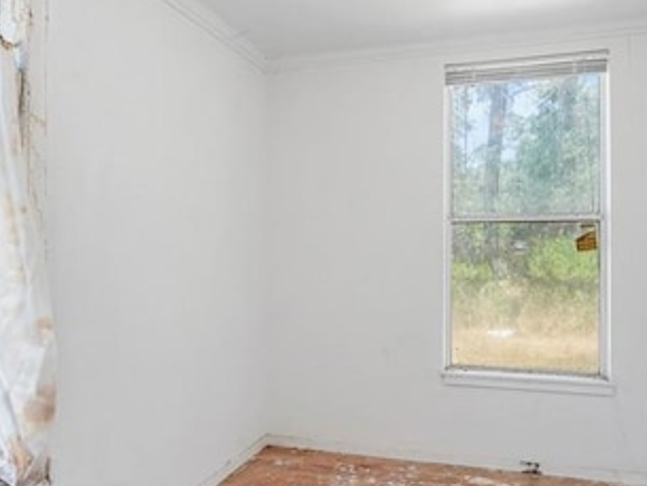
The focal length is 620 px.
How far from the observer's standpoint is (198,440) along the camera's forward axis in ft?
10.5

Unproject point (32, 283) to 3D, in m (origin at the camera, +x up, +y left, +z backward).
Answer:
(-0.13, 0.94, -1.93)

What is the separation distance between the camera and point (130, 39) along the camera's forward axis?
271 centimetres

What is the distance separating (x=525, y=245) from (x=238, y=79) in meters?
2.00

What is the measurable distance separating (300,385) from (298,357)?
19 cm

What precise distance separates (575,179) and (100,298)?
2771 mm

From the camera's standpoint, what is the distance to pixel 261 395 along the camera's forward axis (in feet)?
13.3

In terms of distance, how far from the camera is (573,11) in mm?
3467

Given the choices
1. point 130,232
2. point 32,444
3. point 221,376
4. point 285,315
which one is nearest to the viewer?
point 32,444

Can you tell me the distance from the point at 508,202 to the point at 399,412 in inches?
57.5

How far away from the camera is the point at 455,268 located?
3.92 metres

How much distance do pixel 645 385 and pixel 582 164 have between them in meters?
1.30

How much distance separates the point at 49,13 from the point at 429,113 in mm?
2373

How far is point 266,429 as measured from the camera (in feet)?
13.4

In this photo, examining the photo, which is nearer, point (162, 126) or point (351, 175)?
point (162, 126)

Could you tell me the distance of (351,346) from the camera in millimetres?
4002

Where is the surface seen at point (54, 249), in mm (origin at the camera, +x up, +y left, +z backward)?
(-26, 982, -2183)

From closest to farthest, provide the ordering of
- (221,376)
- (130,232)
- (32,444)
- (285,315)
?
(32,444) → (130,232) → (221,376) → (285,315)

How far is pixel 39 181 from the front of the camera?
6.93 ft

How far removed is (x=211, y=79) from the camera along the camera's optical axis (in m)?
3.48

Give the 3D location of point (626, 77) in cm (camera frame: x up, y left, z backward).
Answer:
(90, -167, -364)

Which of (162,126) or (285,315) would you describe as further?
(285,315)

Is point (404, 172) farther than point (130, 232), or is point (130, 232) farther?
point (404, 172)
